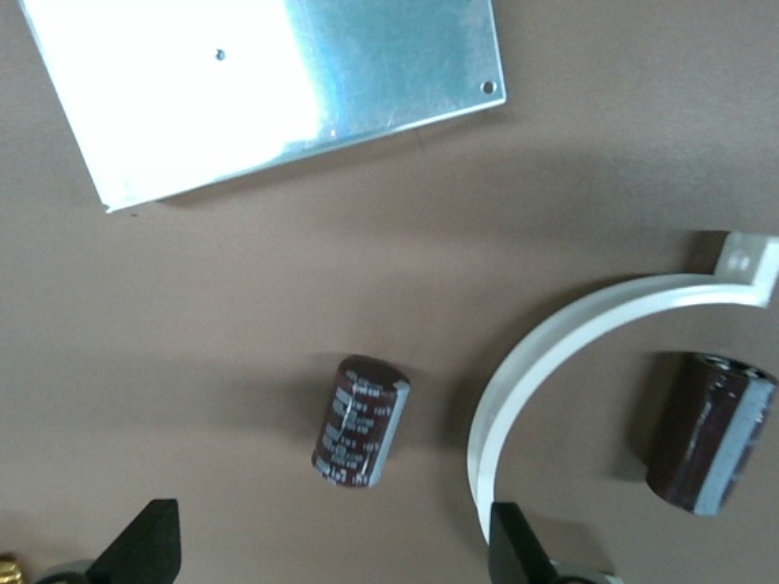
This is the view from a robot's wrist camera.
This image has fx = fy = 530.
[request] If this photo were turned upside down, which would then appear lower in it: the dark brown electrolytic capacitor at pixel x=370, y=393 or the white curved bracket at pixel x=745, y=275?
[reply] The white curved bracket.
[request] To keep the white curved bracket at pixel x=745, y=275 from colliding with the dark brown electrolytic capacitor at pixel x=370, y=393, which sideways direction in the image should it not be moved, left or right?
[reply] Left.
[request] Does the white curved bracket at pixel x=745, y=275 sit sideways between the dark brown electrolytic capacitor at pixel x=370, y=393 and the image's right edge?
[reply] Yes.
